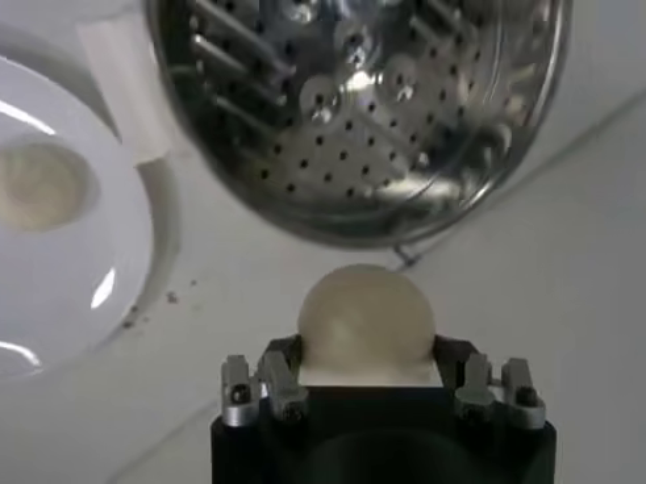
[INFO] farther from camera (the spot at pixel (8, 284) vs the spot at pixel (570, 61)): the spot at pixel (570, 61)
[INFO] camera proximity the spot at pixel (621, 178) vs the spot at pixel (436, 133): the spot at pixel (436, 133)
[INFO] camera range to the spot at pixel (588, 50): 22.6 inches
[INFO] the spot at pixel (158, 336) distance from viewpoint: 20.9 inches
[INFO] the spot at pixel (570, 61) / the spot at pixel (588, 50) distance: 1.3 inches
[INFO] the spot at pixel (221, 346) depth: 22.1 inches
